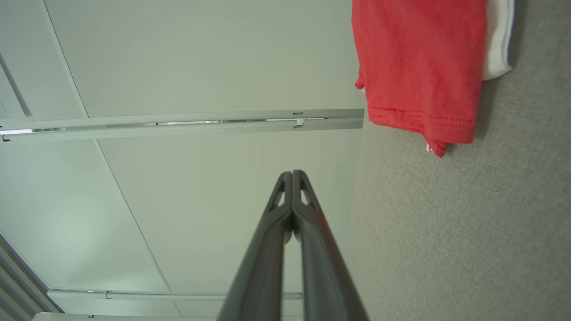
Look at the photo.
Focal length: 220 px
depth of the spot at column 238, row 58
Around 47.4 centimetres
What is the Euclidean distance between the spot at column 326, row 161 and the spot at column 183, row 89?
Around 38.4 centimetres
How much farther away does the spot at column 326, row 161 sit than the spot at column 270, row 72?
Around 9.0 centimetres
Estimate, in the real 3D scene, the distance from the spot at column 238, row 58 to the spot at column 283, row 19.
Around 12.7 centimetres
The spot at column 88, row 245 — depth?
Around 69.0 centimetres
